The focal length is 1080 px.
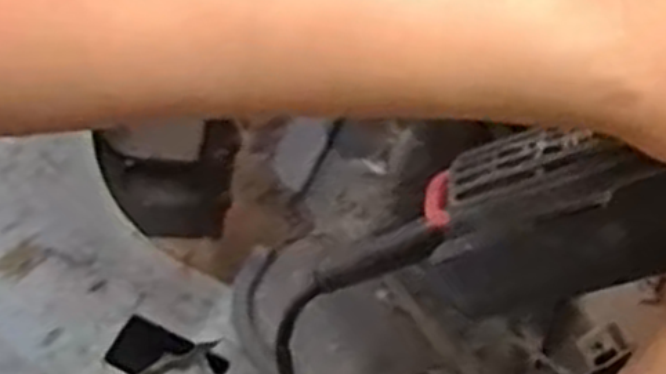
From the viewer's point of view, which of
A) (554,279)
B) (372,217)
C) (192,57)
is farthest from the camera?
(372,217)

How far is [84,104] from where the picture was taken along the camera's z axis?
10.95 inches

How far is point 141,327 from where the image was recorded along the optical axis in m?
1.065

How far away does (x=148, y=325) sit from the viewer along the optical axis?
1.065 metres

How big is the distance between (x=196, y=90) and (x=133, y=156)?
100.1 cm

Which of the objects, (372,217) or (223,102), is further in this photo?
(372,217)

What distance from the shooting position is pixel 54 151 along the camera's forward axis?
1.155 metres

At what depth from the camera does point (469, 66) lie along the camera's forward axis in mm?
276

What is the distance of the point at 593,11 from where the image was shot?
0.271m

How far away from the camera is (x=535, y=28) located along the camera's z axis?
26.9cm

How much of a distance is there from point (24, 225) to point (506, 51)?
93.5cm

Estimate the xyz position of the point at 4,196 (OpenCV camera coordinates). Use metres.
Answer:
(-0.332, 0.012, 1.151)

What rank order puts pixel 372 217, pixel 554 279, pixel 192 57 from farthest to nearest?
pixel 372 217 → pixel 554 279 → pixel 192 57

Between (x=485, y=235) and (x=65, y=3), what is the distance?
15.7 cm

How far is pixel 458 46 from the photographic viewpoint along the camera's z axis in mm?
271

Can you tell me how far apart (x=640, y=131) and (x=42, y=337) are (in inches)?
34.90

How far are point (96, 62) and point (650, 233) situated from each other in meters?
0.171

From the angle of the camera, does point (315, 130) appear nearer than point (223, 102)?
No

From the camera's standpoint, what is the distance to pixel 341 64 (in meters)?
0.273

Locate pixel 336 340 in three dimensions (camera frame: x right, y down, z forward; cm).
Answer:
(0.4, 14.4, 100.9)

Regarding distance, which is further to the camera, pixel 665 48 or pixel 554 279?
pixel 554 279

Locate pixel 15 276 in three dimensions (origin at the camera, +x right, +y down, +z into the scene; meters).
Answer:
(-0.313, 0.091, 1.116)

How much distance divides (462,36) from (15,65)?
106 mm
